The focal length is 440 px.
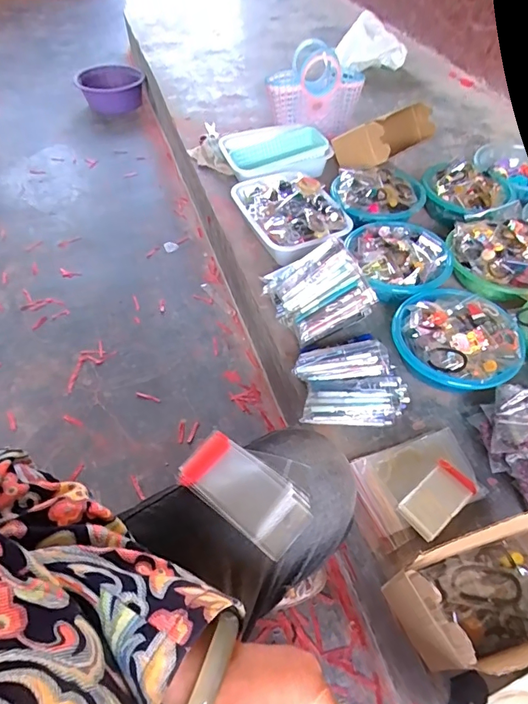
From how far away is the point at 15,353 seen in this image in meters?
1.107

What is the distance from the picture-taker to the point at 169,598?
0.815ft

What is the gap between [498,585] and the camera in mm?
500

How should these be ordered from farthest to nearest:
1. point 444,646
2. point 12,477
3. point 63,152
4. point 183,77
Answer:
point 63,152 > point 183,77 > point 444,646 > point 12,477

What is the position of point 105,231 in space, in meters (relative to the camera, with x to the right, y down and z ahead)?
(-0.496, -0.377, 1.389)

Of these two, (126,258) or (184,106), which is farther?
(184,106)

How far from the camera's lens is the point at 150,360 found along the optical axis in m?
1.084

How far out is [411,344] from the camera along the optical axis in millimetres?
767

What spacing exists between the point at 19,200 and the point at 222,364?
989 mm

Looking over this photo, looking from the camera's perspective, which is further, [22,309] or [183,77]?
[183,77]

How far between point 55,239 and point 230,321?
0.683 meters

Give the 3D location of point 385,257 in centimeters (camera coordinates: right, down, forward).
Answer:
(24.2, -18.8, 86.6)

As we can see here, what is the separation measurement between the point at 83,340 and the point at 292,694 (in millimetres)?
1002

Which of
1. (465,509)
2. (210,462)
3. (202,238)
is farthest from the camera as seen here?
(202,238)

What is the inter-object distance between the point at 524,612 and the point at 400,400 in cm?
35.0

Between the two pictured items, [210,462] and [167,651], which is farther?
[210,462]

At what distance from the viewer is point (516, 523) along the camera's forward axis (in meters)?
0.470

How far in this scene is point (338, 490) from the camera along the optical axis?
16.00 inches

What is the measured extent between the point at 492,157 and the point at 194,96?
0.962m

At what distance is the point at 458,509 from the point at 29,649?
61.0 centimetres

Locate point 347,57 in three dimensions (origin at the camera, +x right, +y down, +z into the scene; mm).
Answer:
(305, -1076, 1612)

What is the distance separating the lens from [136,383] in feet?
3.413

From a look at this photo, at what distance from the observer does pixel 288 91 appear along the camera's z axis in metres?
1.198
